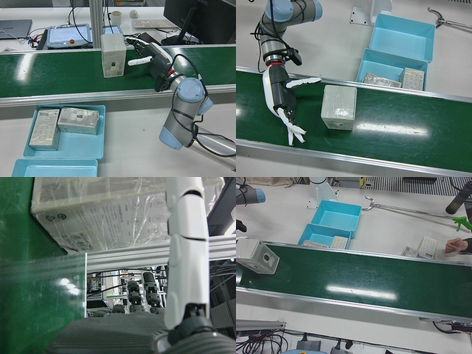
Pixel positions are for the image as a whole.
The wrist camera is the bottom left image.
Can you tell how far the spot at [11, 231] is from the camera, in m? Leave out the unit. 0.124
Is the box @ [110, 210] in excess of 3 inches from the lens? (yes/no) yes
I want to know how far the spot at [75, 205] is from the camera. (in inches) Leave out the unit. 5.7
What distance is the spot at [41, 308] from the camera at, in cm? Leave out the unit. 15.5
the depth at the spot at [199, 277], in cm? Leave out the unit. 6.7
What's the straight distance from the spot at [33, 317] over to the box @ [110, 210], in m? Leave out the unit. 0.113
